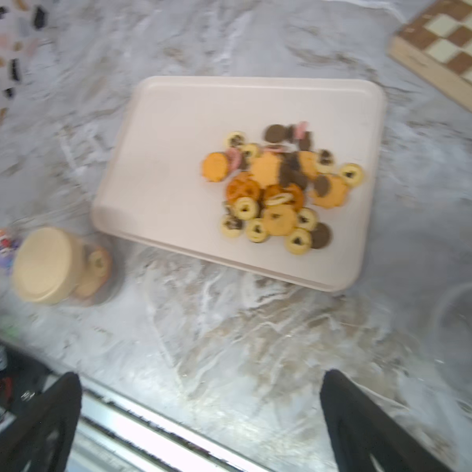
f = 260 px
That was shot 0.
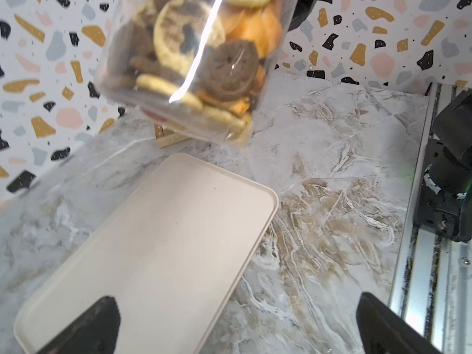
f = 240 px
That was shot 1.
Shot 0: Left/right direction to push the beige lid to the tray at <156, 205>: right.
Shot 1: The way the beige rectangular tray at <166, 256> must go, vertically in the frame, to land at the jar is up.
